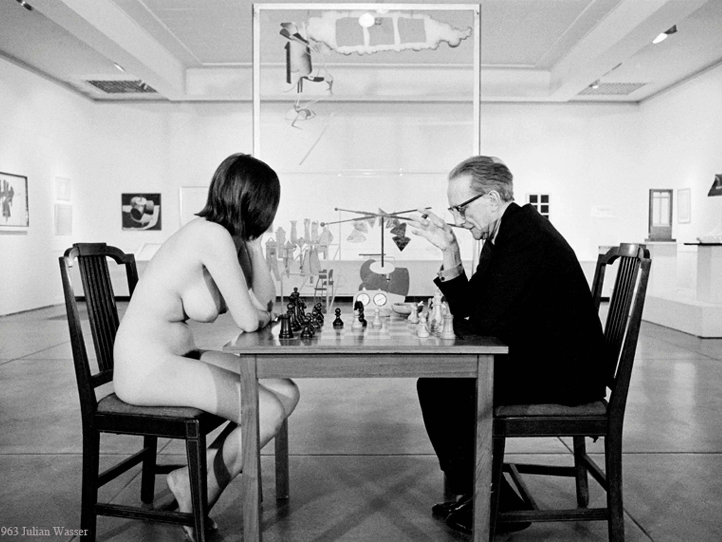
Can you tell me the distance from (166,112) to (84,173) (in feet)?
5.39

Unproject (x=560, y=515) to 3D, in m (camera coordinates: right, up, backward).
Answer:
(0.59, -0.72, -1.89)

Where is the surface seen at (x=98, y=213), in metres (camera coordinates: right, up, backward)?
(-4.38, 0.95, -10.63)

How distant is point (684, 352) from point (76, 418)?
485cm

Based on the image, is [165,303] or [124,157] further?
[124,157]

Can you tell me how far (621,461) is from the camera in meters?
1.89

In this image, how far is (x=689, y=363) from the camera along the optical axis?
506cm

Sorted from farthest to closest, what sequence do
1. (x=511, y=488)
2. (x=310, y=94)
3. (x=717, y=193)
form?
(x=310, y=94) > (x=717, y=193) > (x=511, y=488)

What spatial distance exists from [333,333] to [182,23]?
6952 millimetres

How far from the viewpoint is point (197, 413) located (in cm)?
188

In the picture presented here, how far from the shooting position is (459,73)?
990cm

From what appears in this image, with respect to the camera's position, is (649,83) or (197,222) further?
(649,83)

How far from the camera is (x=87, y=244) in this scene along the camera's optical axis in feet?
7.32

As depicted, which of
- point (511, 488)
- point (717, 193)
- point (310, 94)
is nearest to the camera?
point (511, 488)

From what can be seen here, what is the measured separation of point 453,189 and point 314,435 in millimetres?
1611

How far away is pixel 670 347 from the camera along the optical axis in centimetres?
585

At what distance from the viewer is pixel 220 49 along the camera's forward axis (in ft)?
29.3

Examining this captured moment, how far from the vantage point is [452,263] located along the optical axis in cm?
236

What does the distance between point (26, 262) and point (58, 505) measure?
24.1 feet

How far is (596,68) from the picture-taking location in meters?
8.34

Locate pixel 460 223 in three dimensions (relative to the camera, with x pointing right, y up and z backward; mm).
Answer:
(358, 172, -2295)

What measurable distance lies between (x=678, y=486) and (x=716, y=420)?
3.76 ft
